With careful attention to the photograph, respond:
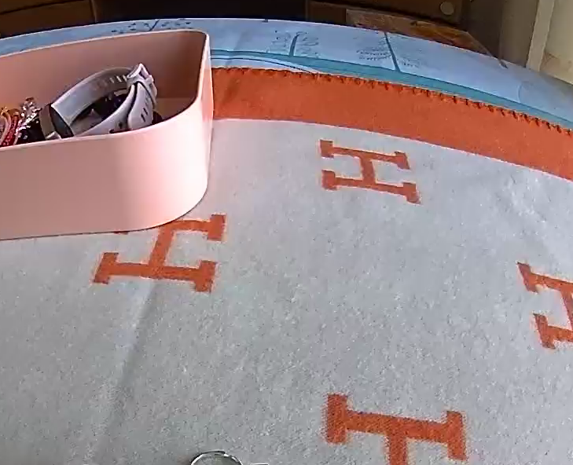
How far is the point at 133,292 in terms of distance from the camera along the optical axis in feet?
0.552

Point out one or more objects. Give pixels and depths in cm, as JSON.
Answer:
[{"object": "pink tray", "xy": [72, 195], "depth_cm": 17.9}]

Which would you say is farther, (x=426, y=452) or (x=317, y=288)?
(x=317, y=288)

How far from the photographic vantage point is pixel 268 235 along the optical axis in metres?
0.196

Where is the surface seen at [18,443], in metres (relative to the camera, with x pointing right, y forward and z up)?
(-0.081, 0.119, -0.062)

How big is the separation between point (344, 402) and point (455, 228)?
0.351ft

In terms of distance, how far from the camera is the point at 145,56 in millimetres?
266

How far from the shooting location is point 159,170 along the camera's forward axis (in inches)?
7.12

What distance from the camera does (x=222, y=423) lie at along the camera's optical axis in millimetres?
132

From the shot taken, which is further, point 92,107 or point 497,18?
point 497,18

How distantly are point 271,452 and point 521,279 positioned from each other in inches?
5.25

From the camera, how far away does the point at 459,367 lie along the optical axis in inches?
6.10

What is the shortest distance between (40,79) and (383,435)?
0.894ft

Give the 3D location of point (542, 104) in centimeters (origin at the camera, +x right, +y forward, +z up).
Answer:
(21.7, 35.7, 12.0)

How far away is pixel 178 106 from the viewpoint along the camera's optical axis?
0.908 feet

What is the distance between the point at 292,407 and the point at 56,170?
0.122m

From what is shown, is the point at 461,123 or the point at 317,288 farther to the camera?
the point at 461,123

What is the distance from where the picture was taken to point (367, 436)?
0.438 feet
